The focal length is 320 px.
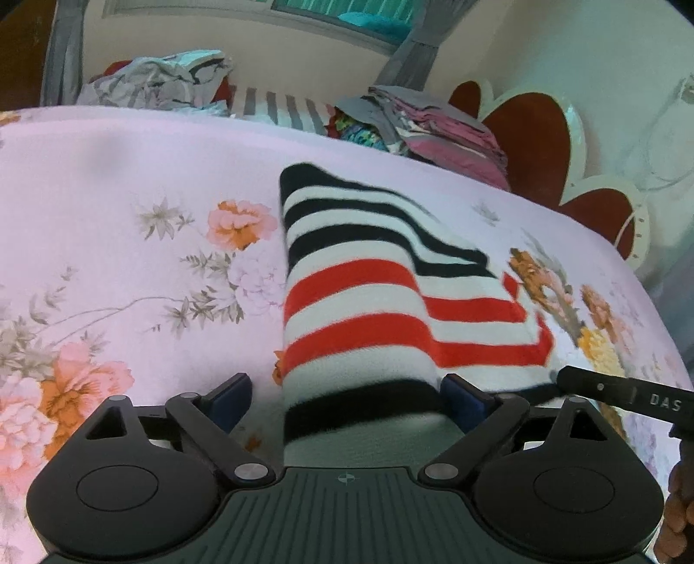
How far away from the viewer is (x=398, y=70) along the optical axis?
137.0 centimetres

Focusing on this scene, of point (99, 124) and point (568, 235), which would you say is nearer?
point (99, 124)

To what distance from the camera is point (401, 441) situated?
0.360 feet

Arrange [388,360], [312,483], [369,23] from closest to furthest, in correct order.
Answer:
[312,483] < [388,360] < [369,23]

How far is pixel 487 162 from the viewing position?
3.048ft

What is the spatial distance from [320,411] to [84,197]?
256 mm

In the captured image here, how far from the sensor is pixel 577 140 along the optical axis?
34.17 inches

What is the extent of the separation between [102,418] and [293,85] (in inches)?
68.44

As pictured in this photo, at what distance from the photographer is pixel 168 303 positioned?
174 mm

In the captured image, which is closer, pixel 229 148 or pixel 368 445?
pixel 368 445

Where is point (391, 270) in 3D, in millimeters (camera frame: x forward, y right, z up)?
(173, 24, 17)

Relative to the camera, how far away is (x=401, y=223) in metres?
0.22

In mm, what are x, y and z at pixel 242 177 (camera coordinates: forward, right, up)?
(278, -98, 117)

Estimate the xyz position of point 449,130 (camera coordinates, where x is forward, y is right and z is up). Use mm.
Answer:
(868, 315, 529)

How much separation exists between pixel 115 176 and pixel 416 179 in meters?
0.36

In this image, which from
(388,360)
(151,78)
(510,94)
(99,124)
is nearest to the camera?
(388,360)

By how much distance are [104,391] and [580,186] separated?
4.266 ft

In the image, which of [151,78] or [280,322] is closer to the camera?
[280,322]

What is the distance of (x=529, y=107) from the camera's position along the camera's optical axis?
3.417 feet

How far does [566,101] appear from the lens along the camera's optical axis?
893 mm

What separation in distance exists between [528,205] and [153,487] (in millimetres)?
665

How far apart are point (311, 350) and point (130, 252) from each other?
5.87 inches

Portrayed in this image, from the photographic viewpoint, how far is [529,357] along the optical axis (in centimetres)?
18.9
